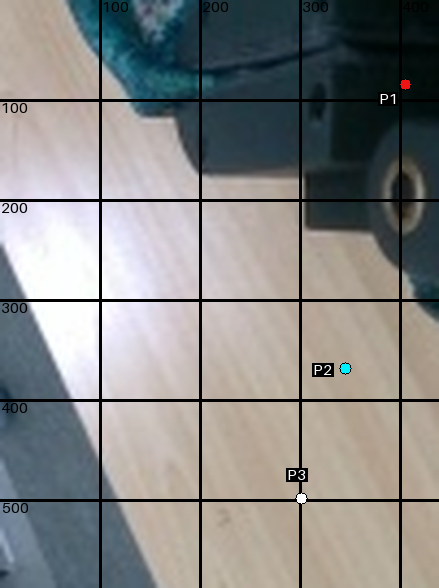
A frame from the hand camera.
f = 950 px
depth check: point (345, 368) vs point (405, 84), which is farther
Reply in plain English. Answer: The more distant is point (345, 368).
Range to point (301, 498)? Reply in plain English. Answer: The depth is 13.2 inches.
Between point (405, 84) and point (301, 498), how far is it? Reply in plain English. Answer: ~10.7 inches
